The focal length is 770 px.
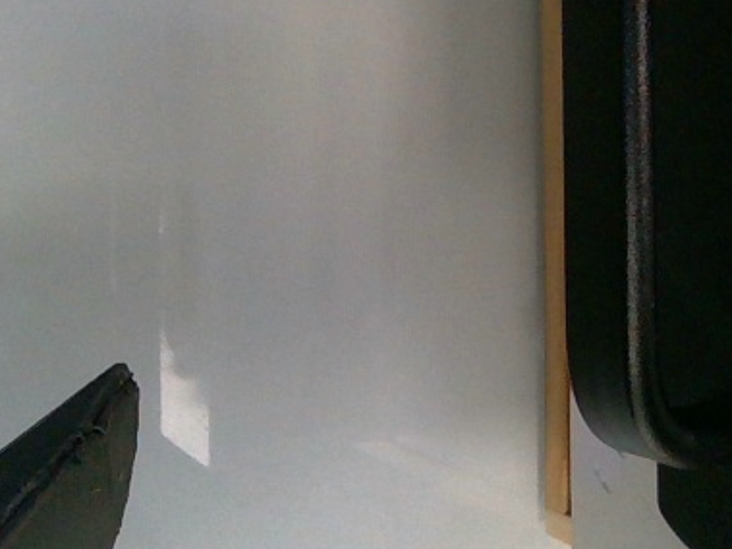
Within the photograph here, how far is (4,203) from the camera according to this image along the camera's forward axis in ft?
0.707

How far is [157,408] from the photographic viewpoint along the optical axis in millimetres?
242

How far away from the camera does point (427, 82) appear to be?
0.289 meters

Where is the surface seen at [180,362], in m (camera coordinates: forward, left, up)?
(0.244, 0.058, -0.027)

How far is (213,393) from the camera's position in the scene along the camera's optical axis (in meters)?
0.250

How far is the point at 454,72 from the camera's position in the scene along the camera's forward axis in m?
0.295

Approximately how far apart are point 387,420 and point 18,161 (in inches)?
5.98

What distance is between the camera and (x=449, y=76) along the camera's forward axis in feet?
0.964

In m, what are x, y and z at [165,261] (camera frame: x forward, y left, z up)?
(0.240, 0.062, 0.004)

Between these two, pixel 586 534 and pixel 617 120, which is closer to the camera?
pixel 617 120

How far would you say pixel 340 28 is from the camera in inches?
10.58

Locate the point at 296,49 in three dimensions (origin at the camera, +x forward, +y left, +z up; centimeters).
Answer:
(26.0, 2.4, 7.7)

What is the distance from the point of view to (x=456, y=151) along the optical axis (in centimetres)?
29.7

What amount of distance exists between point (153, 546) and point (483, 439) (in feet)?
0.432

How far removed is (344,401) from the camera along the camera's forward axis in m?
0.276

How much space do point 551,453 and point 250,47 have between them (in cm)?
19.9

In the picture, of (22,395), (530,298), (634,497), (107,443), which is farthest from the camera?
(530,298)

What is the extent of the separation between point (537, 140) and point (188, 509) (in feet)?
0.641

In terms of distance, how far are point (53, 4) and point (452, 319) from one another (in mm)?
175

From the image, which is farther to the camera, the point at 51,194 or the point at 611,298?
the point at 51,194

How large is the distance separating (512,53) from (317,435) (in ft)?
0.558

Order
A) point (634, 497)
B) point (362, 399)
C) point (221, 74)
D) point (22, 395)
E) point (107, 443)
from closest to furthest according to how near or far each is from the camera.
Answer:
point (107, 443) < point (634, 497) < point (22, 395) < point (221, 74) < point (362, 399)
